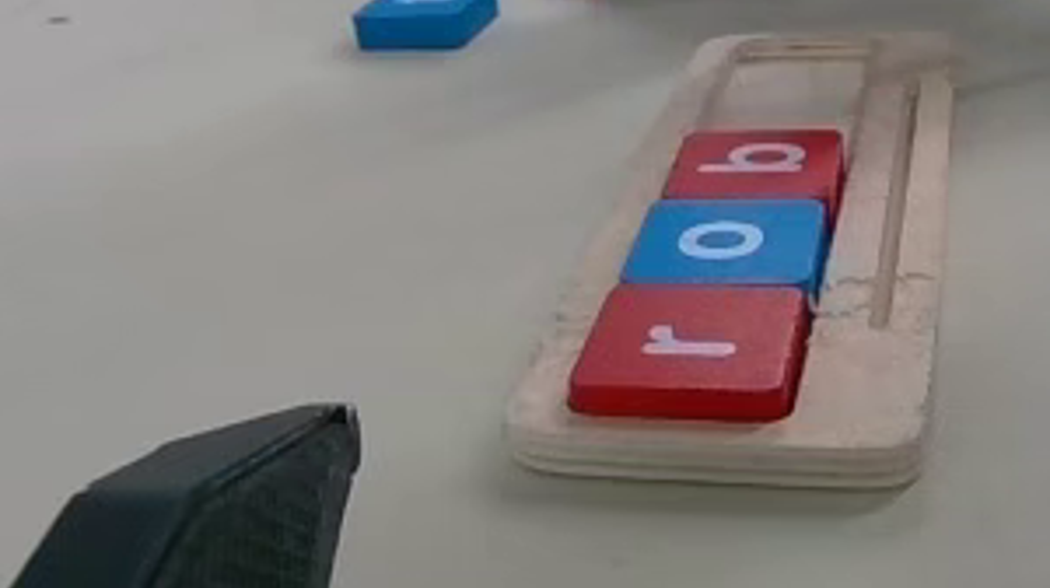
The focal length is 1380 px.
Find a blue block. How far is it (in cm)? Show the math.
Location: (736, 243)
Endpoints: (637, 235), (822, 249)
Size in the image = √((822 - 637)² + (249 - 235)²) = 186 px
Physical size ≈ 3.3 cm
Distance from the camera = focal length × physical size / size in the image = 1380 × 3.3 / 186 = 24.5 cm
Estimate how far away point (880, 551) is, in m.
0.183
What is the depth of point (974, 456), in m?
0.199
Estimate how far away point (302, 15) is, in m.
0.392
